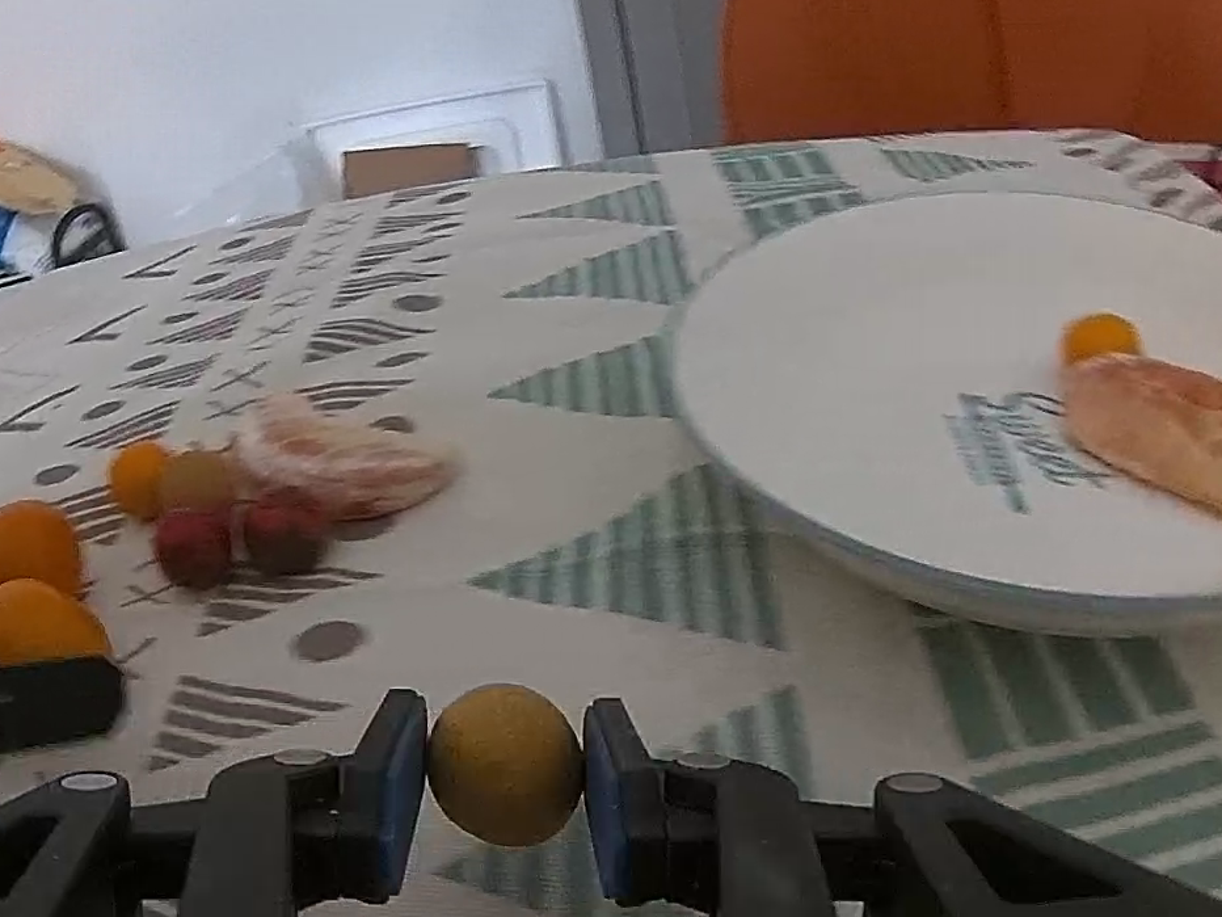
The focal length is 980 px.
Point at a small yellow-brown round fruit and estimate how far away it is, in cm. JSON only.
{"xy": [501, 754], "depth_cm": 12.1}
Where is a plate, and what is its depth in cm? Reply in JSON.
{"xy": [866, 365], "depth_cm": 27.6}
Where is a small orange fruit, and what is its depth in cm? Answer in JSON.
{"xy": [1099, 335], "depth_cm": 24.3}
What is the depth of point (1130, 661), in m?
0.179
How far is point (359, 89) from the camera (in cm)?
166.7
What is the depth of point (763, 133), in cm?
64.3
